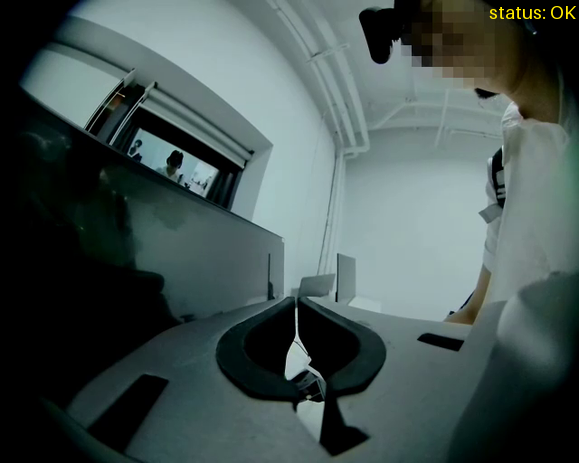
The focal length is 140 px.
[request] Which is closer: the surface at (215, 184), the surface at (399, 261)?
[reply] That would be the surface at (215, 184).
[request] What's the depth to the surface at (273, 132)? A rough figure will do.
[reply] I'd estimate 74 centimeters.
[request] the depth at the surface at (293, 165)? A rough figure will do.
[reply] About 94 centimeters.
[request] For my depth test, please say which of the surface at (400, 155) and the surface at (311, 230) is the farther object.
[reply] The farther one is the surface at (400, 155).
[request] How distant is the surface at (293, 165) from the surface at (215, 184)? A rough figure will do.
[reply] Estimated: 59 centimeters.
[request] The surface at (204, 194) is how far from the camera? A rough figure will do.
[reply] Estimated at 88 centimeters.
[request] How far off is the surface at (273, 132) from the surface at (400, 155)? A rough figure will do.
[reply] Close to 197 centimeters.
